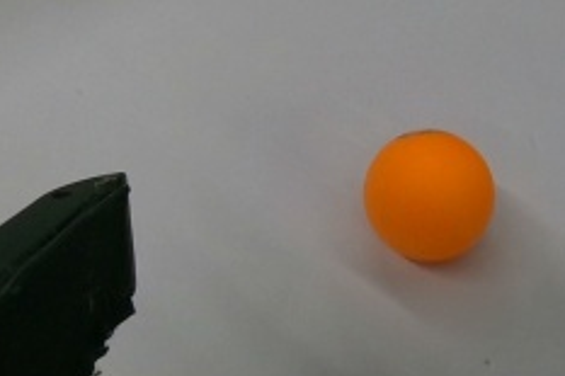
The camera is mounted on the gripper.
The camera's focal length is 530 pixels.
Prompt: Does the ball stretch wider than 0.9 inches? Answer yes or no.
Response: yes

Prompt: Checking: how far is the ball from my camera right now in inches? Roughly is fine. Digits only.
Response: 6

